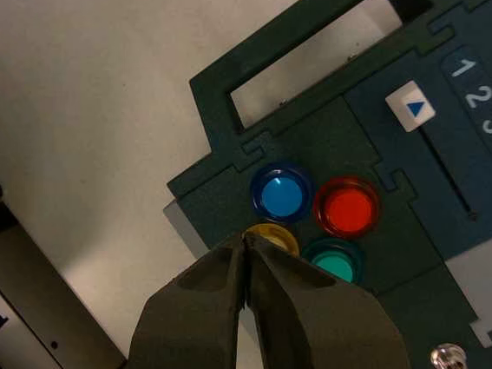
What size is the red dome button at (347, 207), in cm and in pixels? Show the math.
Actual size ~ 3.1 cm
Edge pixels: (313, 203), (379, 211)
Size in the image = sqrt((379 - 313)**2 + (211 - 203)**2) = 66 px
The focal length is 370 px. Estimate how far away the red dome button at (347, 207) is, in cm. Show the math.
Distance = focal length * actual size / size in the image = 370 * 3.1 / 66 = 17.4 cm
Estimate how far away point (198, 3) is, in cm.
25.6
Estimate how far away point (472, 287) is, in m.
0.185
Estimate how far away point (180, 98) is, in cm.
27.2
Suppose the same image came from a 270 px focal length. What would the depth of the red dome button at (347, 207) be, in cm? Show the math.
Distance = focal length * actual size / size in the image = 270 * 3.1 / 66 = 12.7 cm
